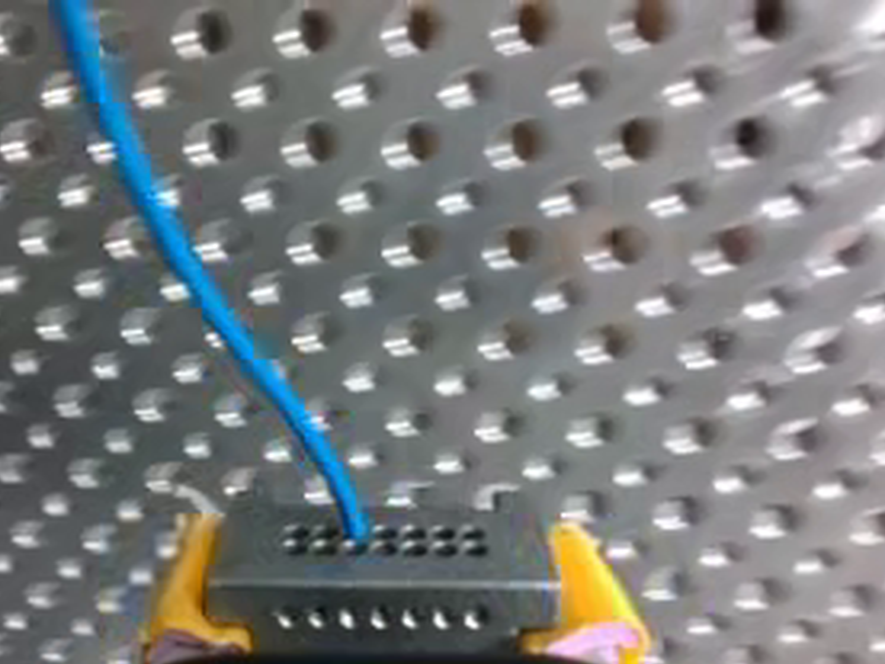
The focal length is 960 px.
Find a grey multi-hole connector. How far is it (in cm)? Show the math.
Pixel: (440, 585)
Opposite edges: (210, 572), (553, 572)
Span in the image = 553 - 210 = 343 px
Physical span: about 3.7 cm
Distance = focal length * physical span / span in the image = 960 * 3.7 / 343 = 10.4 cm
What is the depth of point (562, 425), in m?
0.207
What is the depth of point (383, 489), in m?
0.225
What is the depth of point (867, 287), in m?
0.178
